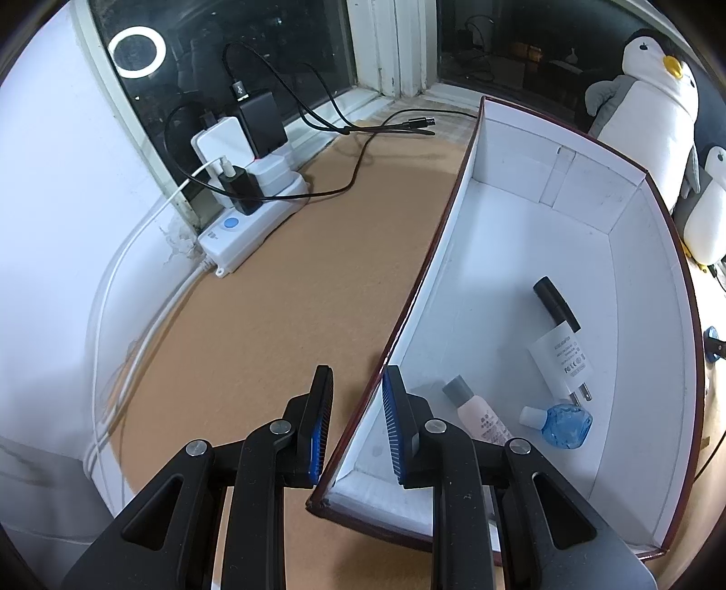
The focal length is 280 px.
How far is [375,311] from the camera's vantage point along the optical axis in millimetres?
211

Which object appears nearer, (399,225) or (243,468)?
(243,468)

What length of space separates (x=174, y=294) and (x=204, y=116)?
0.560 feet

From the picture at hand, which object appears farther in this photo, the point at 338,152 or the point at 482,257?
the point at 338,152

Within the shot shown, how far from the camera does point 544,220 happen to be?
0.235 m

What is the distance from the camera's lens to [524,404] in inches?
6.34

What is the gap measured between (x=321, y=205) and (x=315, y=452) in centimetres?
24.8

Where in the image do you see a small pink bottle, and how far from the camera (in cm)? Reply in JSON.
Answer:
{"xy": [478, 415], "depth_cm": 15.0}

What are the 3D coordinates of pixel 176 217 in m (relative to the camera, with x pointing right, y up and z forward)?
(-0.167, 0.079, 0.208)

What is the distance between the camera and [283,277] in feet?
0.770

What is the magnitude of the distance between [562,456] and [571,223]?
0.235 m

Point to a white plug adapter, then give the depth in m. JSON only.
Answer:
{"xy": [560, 358], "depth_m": 0.152}

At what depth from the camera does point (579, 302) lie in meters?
0.190

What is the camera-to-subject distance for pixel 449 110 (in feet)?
1.203

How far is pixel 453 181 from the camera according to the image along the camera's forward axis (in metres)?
0.274

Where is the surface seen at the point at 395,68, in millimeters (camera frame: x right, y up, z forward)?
(64, 403, 351)

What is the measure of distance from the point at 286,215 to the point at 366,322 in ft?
0.453

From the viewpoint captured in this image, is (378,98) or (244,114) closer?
(244,114)

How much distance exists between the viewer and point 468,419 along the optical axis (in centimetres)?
15.2

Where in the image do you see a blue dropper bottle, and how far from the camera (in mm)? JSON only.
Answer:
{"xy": [562, 420], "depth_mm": 137}
